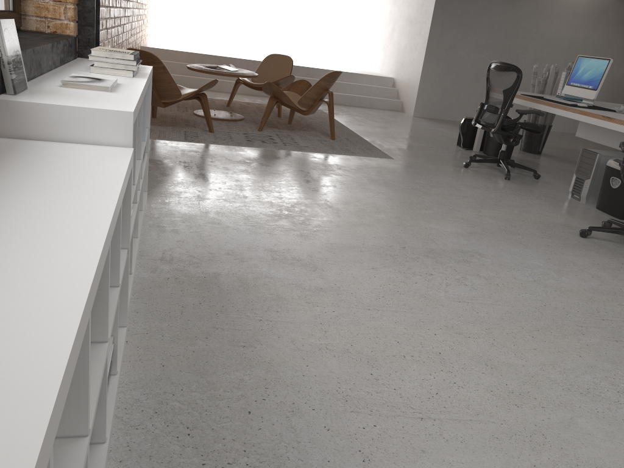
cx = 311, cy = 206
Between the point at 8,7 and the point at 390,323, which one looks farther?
the point at 8,7

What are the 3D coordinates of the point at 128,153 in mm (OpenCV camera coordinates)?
(-565, -163, 1665)

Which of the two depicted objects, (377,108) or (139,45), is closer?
(139,45)

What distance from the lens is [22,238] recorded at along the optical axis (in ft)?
3.28

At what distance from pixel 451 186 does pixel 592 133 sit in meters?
2.34

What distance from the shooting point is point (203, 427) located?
1.56 m

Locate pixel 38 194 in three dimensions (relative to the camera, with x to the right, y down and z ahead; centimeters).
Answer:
(-62, -3, 123)

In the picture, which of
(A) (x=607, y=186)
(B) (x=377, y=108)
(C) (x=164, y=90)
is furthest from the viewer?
(B) (x=377, y=108)

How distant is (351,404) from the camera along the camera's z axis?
5.71ft

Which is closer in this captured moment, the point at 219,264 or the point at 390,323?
the point at 390,323

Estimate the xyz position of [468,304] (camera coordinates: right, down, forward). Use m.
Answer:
(0.74, 0.46, 2.55)

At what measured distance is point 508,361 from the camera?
212cm

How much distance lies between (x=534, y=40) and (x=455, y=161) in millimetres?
4580

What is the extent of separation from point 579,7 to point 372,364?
30.1ft

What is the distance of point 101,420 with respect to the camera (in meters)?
1.36

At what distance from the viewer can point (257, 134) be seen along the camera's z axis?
18.8 feet

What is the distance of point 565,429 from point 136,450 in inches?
52.8

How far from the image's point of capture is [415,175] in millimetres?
4926

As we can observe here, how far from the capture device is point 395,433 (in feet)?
5.38

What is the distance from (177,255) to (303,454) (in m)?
1.36

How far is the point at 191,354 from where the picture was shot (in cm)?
188

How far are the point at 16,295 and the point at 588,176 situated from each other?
4890mm

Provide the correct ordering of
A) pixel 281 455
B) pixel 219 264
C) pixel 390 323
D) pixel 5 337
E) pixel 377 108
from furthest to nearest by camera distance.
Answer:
pixel 377 108 > pixel 219 264 > pixel 390 323 > pixel 281 455 > pixel 5 337
